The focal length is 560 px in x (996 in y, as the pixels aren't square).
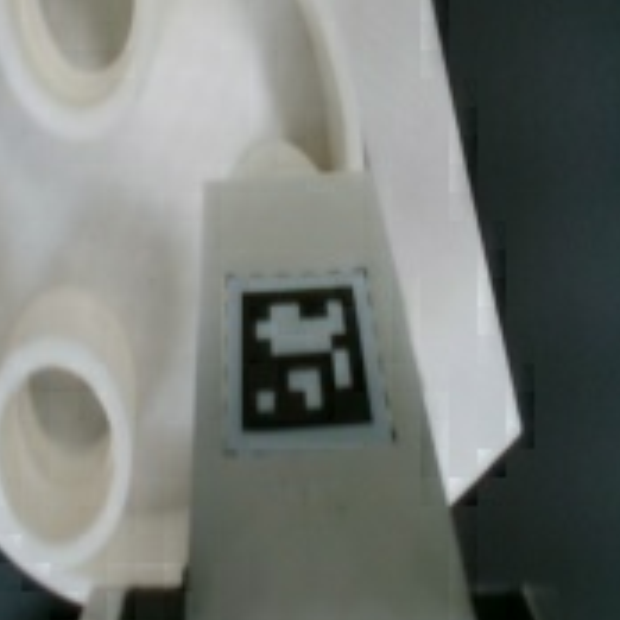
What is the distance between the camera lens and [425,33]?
12.7cm

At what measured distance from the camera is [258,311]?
0.284 ft

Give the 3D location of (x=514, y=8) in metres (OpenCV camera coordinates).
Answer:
(0.056, -0.047, 0.160)

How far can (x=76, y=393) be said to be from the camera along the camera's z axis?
149 mm

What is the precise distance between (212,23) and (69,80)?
3.4 centimetres

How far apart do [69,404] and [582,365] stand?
15.4 cm

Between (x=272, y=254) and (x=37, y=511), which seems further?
(x=37, y=511)

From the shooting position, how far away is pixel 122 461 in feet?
0.437

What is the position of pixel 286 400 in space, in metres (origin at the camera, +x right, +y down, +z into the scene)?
(-0.003, 0.007, 0.079)

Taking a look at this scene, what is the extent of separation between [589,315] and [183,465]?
12.7 cm

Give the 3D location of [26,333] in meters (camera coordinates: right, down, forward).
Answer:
(-0.068, 0.003, 0.133)

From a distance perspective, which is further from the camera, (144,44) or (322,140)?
(322,140)

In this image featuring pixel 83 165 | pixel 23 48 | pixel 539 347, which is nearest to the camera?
pixel 23 48

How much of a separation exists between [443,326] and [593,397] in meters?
0.074

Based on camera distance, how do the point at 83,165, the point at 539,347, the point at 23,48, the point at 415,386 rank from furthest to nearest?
1. the point at 539,347
2. the point at 83,165
3. the point at 23,48
4. the point at 415,386

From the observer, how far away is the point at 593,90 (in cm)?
16.8

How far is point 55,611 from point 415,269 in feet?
0.386

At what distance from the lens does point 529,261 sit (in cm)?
17.3

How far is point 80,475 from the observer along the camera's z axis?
14.8cm

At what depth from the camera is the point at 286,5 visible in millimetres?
134

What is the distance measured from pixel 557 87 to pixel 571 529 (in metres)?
0.083

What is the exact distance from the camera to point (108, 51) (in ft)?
0.447

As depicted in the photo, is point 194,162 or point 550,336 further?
point 550,336
